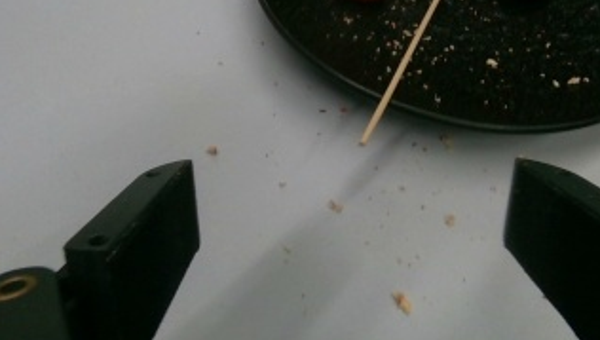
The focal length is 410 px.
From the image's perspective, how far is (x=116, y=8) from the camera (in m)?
0.21

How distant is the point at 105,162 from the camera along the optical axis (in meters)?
0.17

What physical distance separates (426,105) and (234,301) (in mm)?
99

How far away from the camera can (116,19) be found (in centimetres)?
20.5

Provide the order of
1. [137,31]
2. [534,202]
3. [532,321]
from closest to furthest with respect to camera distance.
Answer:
[534,202]
[532,321]
[137,31]

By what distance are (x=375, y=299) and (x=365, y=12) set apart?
133 millimetres

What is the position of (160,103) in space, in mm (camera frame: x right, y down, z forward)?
(-61, -29, 180)

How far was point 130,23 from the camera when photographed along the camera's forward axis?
0.667 ft

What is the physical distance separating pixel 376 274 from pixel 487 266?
1.60 inches

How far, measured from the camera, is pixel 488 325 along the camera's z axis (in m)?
0.14

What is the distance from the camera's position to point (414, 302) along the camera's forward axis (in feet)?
0.46

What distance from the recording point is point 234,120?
17.7 centimetres

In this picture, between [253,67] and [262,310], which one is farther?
[253,67]

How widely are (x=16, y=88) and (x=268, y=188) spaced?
0.402ft

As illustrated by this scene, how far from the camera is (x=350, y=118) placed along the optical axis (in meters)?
0.18

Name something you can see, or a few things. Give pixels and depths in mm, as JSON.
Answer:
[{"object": "skewer", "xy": [416, 40], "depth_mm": 167}]

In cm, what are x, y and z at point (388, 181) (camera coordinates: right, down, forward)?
(3.5, 0.4, 16.4)
